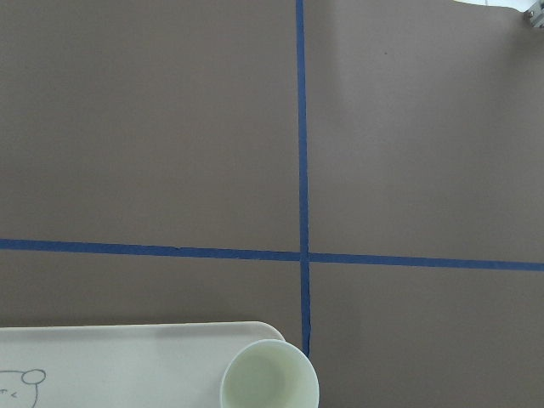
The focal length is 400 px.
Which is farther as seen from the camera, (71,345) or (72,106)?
(72,106)

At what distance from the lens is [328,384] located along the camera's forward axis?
38.9 cm

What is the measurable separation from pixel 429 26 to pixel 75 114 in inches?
19.11

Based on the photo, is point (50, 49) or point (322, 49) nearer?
point (50, 49)

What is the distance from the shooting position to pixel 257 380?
376 millimetres

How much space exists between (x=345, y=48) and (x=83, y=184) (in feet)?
1.199

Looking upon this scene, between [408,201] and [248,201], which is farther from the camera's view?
[408,201]

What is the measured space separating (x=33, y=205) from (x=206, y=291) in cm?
19.0

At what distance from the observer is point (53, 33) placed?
1.476 ft

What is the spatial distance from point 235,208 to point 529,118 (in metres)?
0.435

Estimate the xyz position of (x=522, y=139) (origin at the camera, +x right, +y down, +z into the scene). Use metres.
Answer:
(0.338, -0.090, 0.534)

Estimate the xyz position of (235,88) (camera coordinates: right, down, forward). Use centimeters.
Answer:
(-4.5, -14.0, 47.2)

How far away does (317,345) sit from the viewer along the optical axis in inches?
15.69

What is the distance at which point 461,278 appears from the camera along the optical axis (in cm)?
45.2

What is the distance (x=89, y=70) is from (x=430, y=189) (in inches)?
16.57

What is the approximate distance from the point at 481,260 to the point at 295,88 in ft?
0.993

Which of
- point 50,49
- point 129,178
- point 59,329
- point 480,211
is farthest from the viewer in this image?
point 480,211

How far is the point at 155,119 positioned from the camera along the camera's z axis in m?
0.441

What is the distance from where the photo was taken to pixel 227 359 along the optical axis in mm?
377

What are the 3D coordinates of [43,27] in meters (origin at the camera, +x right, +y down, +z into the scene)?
(-0.261, -0.205, 0.450)

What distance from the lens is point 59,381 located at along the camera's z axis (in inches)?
13.57

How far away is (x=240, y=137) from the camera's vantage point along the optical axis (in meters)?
0.454

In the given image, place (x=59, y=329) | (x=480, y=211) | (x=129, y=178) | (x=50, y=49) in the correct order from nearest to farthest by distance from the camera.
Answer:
(x=59, y=329) < (x=129, y=178) < (x=50, y=49) < (x=480, y=211)
